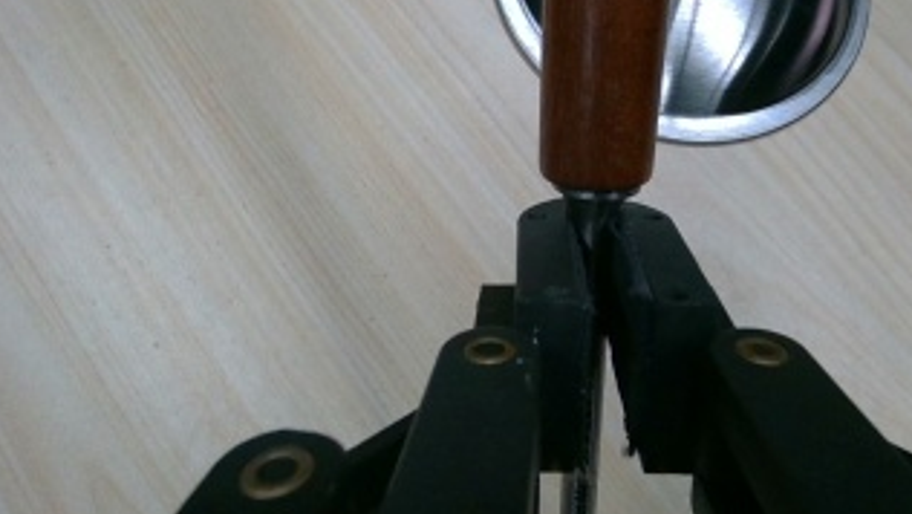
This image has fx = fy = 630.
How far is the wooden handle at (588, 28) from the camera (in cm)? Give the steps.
True span ≈ 1.7 cm
Edge pixels: (544, 28), (665, 30)
Span in the image = √((665 − 544)² + (30 − 28)²) = 121 px
Depth = focal length × true span / span in the image = 630 × 1.7 / 121 = 8.9 cm
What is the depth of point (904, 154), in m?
0.233
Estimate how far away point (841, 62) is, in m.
0.237
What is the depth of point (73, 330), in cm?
18.7
